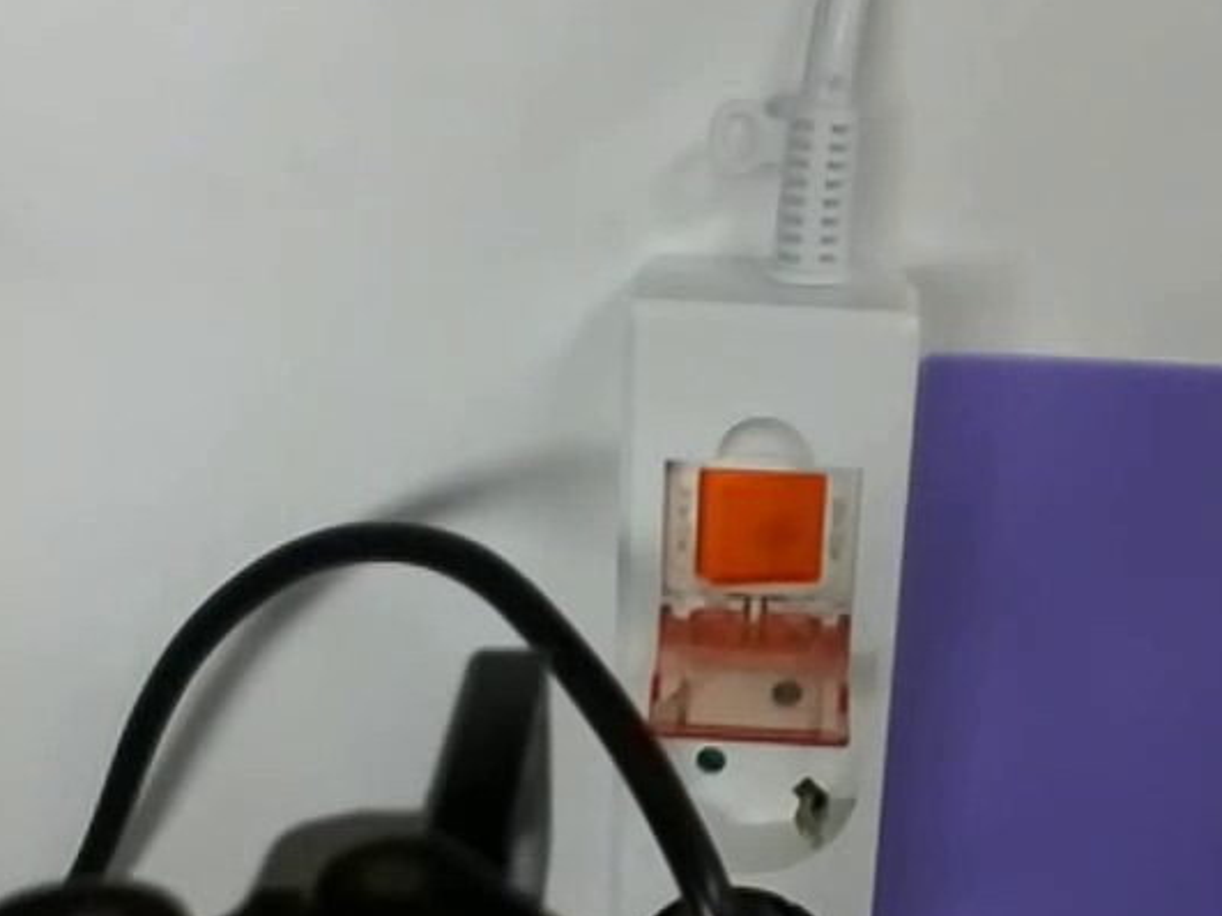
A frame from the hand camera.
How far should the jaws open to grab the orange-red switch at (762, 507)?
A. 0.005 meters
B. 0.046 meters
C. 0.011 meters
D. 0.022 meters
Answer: D
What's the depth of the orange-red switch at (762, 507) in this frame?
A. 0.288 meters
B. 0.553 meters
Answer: A
